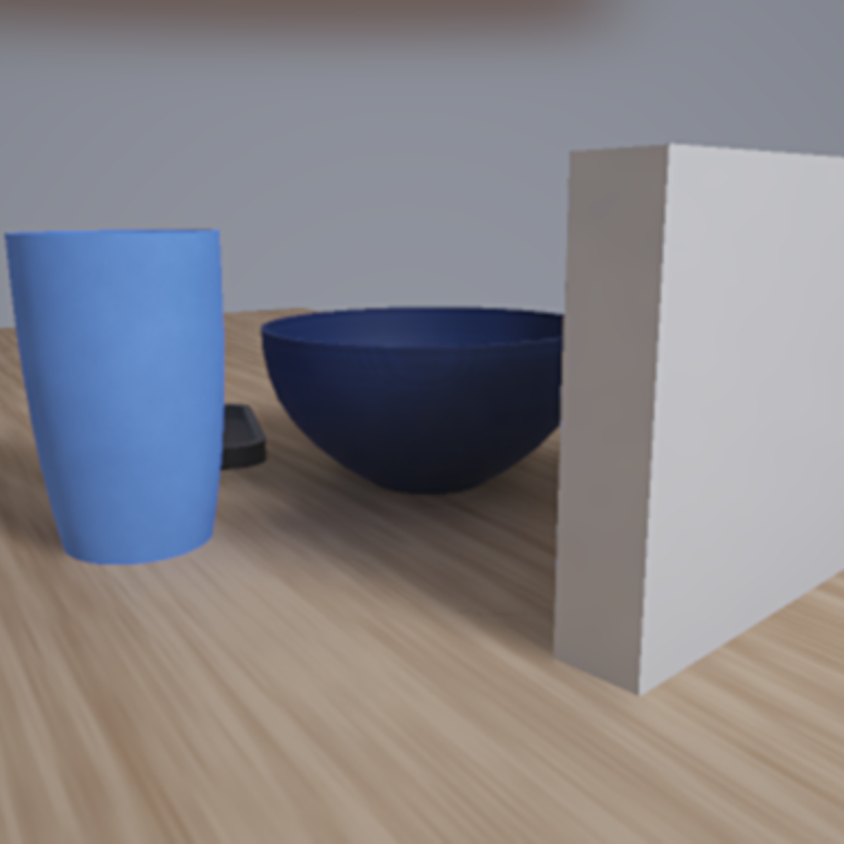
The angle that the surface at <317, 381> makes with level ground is 80°.
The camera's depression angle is 13°.
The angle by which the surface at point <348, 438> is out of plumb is 35°.
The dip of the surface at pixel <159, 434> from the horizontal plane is 85°.
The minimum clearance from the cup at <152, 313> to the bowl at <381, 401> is 0.031 m.
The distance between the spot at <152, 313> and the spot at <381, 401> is 0.105 m.
